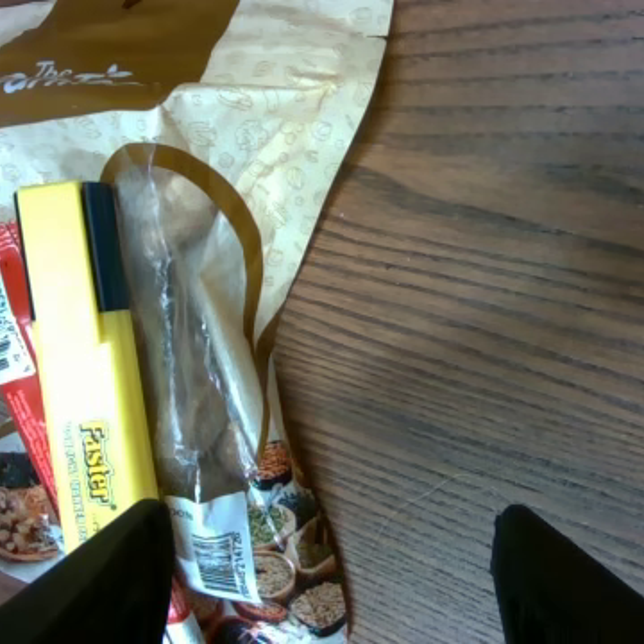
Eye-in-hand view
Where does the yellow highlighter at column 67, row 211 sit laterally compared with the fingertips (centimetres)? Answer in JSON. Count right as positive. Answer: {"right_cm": -6.7}
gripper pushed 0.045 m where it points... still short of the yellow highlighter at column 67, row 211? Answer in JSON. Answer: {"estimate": true}
